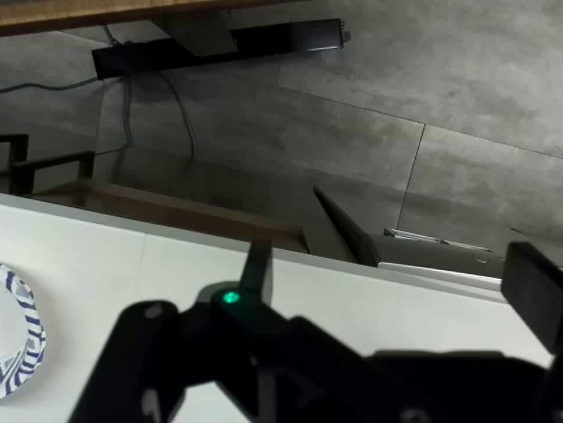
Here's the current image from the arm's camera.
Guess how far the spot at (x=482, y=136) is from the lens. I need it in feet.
About 4.6 feet.
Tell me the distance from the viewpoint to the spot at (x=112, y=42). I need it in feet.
About 4.3 feet.
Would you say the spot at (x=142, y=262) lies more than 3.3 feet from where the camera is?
No.
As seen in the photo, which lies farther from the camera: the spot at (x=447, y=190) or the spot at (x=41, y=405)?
The spot at (x=447, y=190).
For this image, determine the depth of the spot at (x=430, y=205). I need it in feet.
About 4.7 feet.
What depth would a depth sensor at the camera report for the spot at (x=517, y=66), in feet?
About 4.4 feet.
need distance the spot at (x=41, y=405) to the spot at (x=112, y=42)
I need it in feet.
About 3.7 feet.
